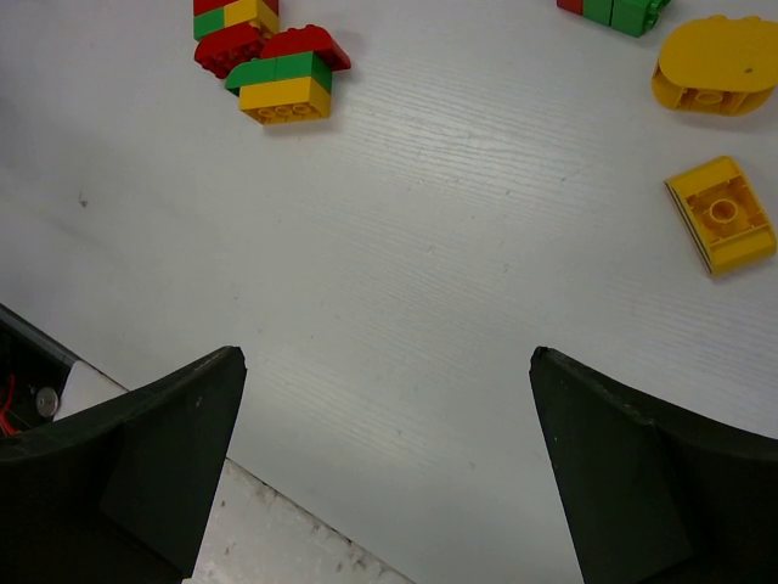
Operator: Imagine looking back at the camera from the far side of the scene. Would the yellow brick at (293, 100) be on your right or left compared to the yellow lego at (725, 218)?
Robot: Right
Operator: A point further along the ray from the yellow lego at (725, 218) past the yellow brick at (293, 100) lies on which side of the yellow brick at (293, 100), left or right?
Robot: Left
